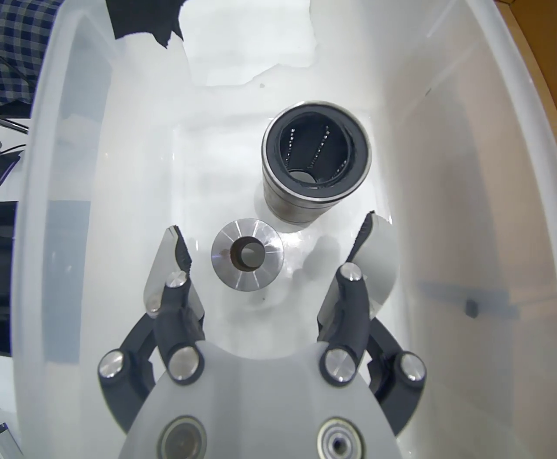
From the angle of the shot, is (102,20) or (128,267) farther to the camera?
(128,267)

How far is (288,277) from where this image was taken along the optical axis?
152 millimetres

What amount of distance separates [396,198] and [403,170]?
0.021 metres

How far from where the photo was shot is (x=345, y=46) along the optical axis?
11.5cm

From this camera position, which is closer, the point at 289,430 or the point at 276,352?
the point at 289,430

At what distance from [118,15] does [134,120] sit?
0.188ft

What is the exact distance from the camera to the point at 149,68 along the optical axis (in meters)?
0.119

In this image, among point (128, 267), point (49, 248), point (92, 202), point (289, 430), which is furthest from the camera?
point (128, 267)

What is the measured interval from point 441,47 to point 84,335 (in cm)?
22.9

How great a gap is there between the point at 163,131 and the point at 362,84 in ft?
0.509

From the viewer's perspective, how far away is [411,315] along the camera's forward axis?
14.2 centimetres

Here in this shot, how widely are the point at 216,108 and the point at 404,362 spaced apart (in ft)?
0.617

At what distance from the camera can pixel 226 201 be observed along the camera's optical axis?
160mm

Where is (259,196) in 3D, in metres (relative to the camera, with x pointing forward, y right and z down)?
(0.161, -0.011, -0.019)

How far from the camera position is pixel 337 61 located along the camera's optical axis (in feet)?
0.410

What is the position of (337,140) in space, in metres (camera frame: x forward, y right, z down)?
(0.103, 0.032, -0.041)

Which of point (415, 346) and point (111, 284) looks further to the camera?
point (415, 346)

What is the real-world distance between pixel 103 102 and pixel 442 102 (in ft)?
0.599

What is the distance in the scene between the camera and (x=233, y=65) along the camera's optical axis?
12.4cm

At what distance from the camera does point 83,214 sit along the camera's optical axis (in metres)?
0.091

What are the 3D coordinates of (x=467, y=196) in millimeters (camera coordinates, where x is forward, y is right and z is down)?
(99, 99, -13)

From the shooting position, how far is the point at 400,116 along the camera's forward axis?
0.142m

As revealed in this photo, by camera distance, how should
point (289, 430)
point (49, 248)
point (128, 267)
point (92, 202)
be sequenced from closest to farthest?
point (289, 430) < point (49, 248) < point (92, 202) < point (128, 267)
